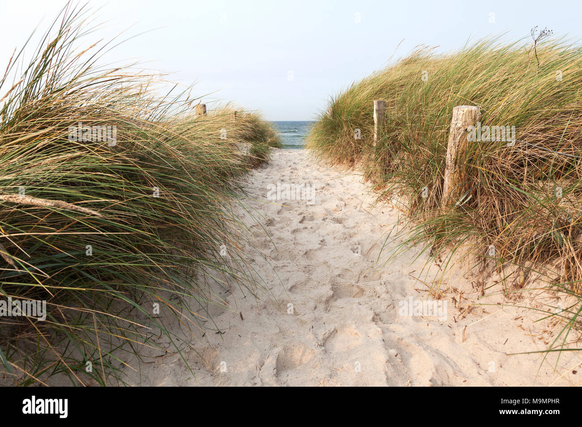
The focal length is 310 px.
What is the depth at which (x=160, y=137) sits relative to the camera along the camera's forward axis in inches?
100

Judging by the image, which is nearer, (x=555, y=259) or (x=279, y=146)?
(x=555, y=259)

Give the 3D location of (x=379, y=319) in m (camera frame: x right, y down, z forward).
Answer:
(0.65, 0.78, 2.31)

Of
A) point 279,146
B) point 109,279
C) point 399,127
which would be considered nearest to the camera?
point 109,279

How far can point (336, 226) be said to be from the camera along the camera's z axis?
365 centimetres

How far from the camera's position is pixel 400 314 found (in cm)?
236

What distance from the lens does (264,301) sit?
242cm

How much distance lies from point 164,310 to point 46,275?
2.54 ft

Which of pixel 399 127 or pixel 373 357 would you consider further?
pixel 399 127

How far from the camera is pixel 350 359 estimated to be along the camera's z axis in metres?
1.92

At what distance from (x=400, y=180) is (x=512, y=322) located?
5.46 feet

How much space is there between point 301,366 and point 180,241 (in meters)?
1.14

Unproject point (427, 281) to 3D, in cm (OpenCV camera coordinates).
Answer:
(115, 57, 264)

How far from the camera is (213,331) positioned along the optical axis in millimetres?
2080

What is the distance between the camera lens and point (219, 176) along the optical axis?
11.4 ft

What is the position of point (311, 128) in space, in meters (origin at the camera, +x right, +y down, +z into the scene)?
(0.58, -2.43, 8.95)

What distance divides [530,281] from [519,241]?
0.98 feet

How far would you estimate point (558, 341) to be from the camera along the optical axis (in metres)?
1.86

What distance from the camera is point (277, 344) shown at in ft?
6.68

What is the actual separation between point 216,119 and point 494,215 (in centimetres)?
413

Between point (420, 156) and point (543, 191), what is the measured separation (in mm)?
1255

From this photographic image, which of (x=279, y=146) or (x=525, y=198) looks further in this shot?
(x=279, y=146)

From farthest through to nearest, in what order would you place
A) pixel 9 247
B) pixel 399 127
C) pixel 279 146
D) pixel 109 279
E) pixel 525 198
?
1. pixel 279 146
2. pixel 399 127
3. pixel 525 198
4. pixel 109 279
5. pixel 9 247
